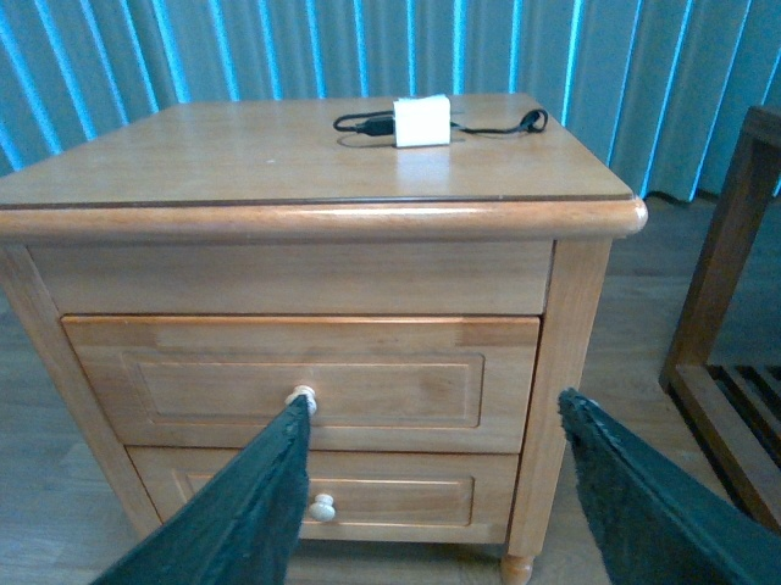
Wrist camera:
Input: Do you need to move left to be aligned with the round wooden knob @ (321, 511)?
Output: yes
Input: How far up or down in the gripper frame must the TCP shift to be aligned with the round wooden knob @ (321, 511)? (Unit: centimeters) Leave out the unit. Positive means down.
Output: 35.0
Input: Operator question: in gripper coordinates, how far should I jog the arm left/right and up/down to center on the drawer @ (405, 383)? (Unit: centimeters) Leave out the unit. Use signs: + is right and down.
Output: 0.3, 18.7
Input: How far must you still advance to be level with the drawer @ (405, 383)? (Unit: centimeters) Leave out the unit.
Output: 23.1
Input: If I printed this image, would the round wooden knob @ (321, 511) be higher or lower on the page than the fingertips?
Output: lower
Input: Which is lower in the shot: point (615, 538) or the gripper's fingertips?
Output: point (615, 538)
